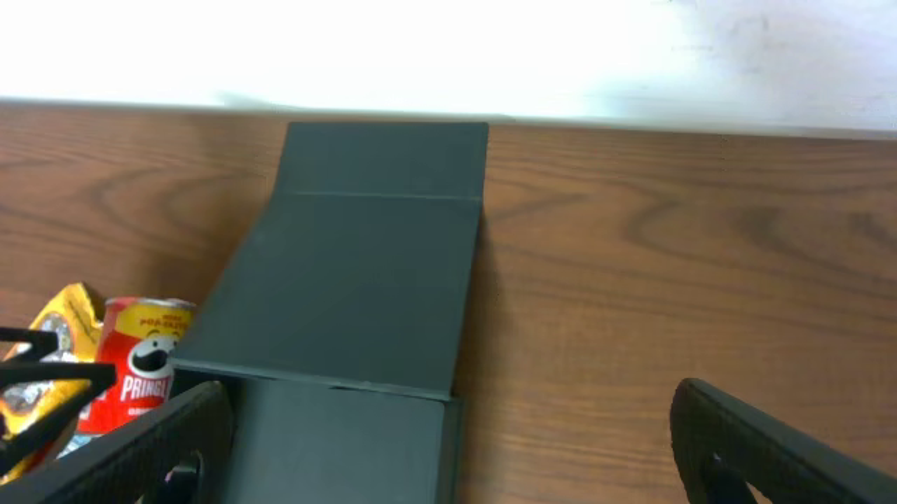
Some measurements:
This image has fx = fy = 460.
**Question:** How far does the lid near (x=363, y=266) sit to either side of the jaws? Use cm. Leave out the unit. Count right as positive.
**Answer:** -6

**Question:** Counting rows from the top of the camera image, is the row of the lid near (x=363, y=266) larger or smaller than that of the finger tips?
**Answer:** smaller

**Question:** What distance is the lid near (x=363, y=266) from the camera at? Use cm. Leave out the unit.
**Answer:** 36

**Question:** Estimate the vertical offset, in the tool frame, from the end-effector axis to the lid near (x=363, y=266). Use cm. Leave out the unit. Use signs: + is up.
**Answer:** -9

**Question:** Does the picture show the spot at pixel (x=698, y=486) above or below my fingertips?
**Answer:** below

